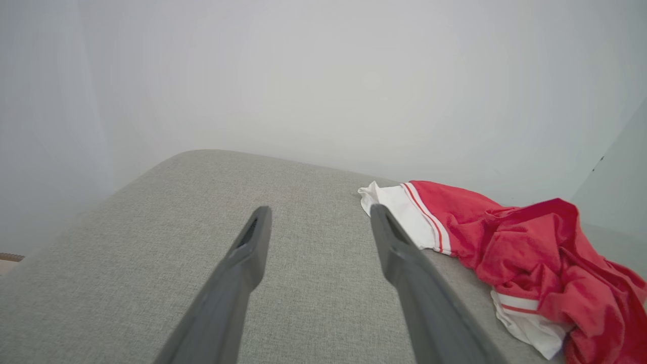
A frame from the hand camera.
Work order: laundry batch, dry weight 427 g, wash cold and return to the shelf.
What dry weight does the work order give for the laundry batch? The work order gives a dry weight of 427 g.
Give the depth of the garment @ x=531, y=253 relative to the camera. [cm] Round it. 24 centimetres.
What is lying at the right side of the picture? It is a crumpled piece of red and white fabric, possibly a garment.
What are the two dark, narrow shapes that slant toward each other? They look like the fingers of the gripper.
Taking the spot at x=334, y=269 as the closer one, how much farther is the spot at x=379, y=63? [cm] Round it. 28 centimetres.
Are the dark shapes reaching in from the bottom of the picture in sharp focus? No, they are blurry.
